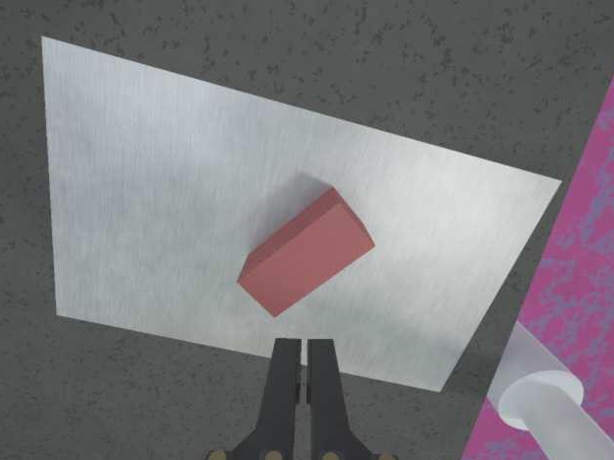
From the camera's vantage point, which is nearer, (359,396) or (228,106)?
(228,106)

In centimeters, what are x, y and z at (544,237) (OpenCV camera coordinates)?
(21.9, 0.7, 27.1)

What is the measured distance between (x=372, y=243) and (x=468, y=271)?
0.130 metres

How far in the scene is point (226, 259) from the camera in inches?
10.94

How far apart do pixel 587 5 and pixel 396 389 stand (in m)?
0.380

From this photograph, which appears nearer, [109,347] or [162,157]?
[162,157]

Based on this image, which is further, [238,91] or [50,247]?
[50,247]

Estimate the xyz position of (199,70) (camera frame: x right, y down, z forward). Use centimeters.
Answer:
(-8.2, -12.1, 22.0)

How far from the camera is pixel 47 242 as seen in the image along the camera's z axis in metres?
0.271

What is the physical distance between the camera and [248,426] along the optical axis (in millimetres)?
361

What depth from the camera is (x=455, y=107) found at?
0.231 meters

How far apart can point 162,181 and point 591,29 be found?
34.9 cm

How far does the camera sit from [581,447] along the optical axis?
25.4 centimetres

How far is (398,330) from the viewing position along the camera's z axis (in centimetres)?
30.8

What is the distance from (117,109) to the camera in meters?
0.230

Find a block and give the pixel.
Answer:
[305, 253]

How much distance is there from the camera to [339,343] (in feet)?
1.032

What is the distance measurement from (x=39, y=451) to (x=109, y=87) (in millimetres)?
470
